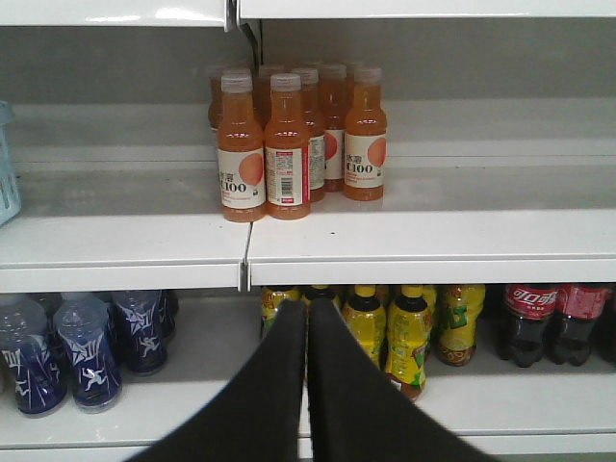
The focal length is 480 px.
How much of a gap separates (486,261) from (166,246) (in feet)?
1.303

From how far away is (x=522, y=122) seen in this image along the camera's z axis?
2.816 feet

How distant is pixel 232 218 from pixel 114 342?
289 millimetres

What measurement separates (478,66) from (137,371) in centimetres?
77.7

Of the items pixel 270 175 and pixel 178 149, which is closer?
pixel 270 175

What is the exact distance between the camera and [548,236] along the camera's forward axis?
62.8 centimetres

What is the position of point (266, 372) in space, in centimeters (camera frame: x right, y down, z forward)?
(-0.7, 2.7, 8.2)

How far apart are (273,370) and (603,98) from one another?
0.954 metres

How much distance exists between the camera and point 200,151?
868 mm

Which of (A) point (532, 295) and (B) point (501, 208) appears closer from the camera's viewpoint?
(B) point (501, 208)

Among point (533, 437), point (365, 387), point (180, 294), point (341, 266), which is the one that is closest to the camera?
point (365, 387)

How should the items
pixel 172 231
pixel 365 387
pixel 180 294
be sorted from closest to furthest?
pixel 365 387
pixel 172 231
pixel 180 294

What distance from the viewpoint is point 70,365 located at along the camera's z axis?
727 mm

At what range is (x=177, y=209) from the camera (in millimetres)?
712

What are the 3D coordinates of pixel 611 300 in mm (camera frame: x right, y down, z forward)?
(516, 142, 806)

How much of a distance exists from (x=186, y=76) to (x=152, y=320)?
415 mm

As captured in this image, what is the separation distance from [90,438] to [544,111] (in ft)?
2.983

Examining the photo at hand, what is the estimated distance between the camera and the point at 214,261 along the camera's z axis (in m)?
0.576

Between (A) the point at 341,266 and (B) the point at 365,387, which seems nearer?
(B) the point at 365,387

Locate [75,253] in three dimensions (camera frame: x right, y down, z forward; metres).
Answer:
(-0.283, 0.046, 0.591)

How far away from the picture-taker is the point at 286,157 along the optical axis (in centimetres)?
63.7

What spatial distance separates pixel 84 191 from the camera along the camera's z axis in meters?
0.779

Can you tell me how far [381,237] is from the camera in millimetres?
626
